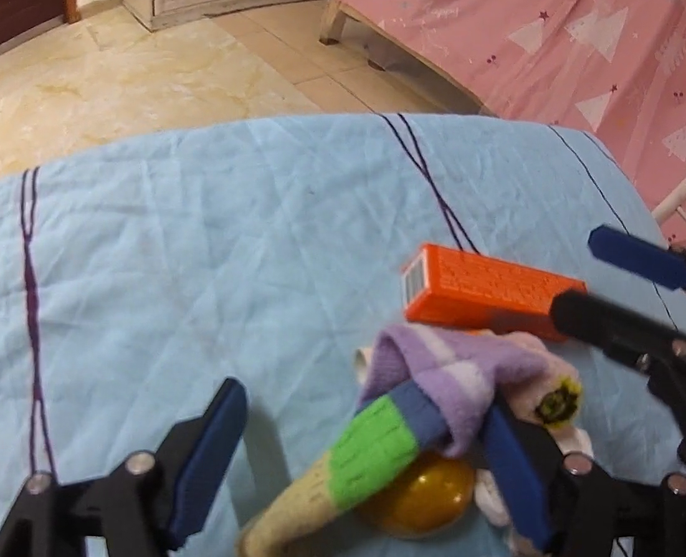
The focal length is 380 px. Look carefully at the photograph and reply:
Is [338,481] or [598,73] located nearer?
[338,481]

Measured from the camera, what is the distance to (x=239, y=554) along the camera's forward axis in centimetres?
8.8

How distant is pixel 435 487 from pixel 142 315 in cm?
11.7

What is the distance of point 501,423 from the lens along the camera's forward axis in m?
0.089

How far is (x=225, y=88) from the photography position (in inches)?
52.57

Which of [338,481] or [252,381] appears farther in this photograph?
[252,381]

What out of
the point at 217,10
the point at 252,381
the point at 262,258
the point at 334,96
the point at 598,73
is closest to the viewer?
the point at 252,381

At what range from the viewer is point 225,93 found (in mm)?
1317

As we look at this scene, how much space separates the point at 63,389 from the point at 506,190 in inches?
9.69

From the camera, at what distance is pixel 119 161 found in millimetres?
158

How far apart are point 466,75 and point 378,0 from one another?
0.518 m

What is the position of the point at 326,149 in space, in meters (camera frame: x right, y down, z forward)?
(-0.009, -0.067, 0.191)

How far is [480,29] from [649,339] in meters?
1.439

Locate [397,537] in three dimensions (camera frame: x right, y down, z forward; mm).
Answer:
(18, 91, 112)

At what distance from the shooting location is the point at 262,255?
15.4 cm

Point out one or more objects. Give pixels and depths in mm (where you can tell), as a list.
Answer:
- lavender fleece cloth (434, 381): 100 mm
- bright green band (353, 475)

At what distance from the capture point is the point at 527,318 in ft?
0.481

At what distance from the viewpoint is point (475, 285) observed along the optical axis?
14.3 centimetres
